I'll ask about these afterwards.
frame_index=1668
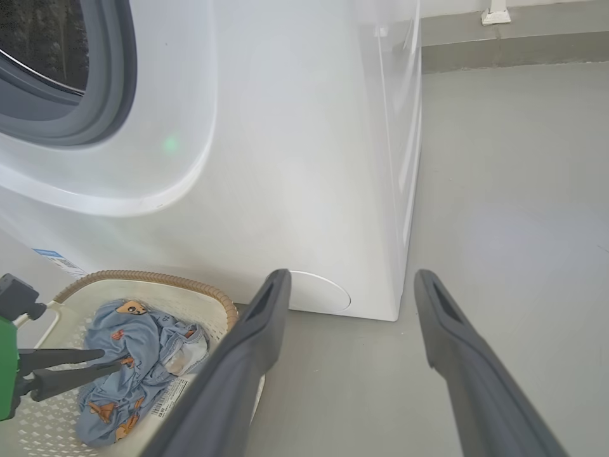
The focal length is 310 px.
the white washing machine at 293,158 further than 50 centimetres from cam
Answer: No.
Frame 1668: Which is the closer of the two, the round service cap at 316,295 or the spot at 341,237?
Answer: The spot at 341,237.
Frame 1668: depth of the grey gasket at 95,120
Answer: ~27.1 centimetres.
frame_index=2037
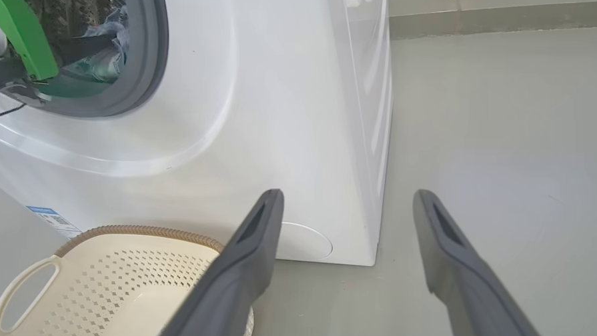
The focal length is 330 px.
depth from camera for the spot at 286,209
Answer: ~38.8 centimetres.
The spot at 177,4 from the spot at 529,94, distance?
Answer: ~69.8 centimetres.
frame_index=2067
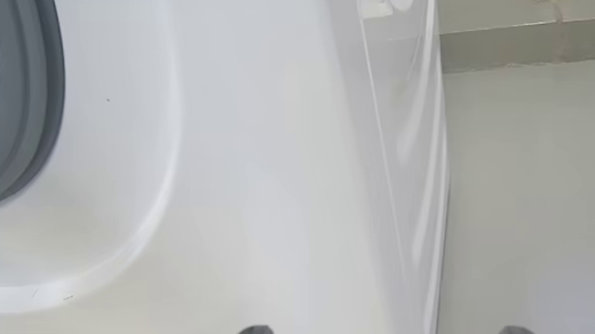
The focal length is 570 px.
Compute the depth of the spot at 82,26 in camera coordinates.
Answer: ~27.6 centimetres.
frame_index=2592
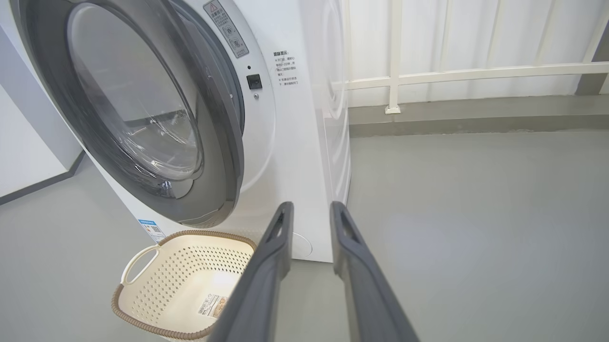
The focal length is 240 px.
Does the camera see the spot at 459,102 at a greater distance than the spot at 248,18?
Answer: Yes.
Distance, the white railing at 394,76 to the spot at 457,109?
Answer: ~32.9 centimetres.
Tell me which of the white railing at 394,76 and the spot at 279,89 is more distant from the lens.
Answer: The white railing at 394,76.
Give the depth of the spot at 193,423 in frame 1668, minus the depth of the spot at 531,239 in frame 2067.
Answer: -55.8 centimetres.
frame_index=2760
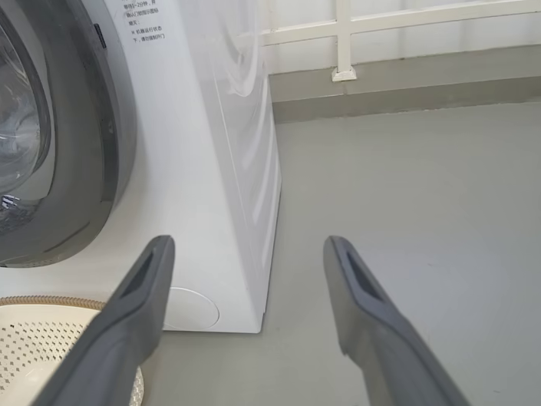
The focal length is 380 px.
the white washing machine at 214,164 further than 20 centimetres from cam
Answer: Yes.
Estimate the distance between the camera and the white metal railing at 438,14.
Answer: ~104.5 centimetres.
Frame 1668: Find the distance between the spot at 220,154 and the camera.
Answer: ~23.4 centimetres.
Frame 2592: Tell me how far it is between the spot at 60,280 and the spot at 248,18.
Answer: ~93.8 centimetres.
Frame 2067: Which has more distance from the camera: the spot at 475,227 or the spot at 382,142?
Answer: The spot at 475,227.
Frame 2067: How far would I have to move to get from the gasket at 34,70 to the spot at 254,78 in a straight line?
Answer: ~11.7 centimetres.
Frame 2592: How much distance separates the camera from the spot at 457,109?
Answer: ~105.4 centimetres.
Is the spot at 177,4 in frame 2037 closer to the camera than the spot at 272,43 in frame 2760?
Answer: Yes.
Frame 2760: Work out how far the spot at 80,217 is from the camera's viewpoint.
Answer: ~37.0 centimetres.
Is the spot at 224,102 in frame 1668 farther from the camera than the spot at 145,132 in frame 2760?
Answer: No.
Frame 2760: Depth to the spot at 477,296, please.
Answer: ~58.1 centimetres.
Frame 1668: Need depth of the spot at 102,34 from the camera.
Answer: ~20.4 centimetres.
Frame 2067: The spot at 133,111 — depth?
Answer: ~29.5 centimetres.
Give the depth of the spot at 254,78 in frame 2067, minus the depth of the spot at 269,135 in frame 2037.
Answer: -5.4 centimetres.
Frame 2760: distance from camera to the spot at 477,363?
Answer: ~50.1 centimetres.
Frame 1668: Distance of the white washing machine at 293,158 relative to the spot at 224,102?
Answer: ~5.4 centimetres.
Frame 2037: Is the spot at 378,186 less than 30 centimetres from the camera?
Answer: No.
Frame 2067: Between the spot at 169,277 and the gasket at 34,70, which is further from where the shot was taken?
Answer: The spot at 169,277.
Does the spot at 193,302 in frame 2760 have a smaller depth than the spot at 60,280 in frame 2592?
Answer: Yes.
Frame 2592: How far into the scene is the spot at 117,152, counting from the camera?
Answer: ~47.8 centimetres.
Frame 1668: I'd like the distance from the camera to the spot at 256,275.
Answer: ~36.7 centimetres.
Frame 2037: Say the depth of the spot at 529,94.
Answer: ~63.3 centimetres.
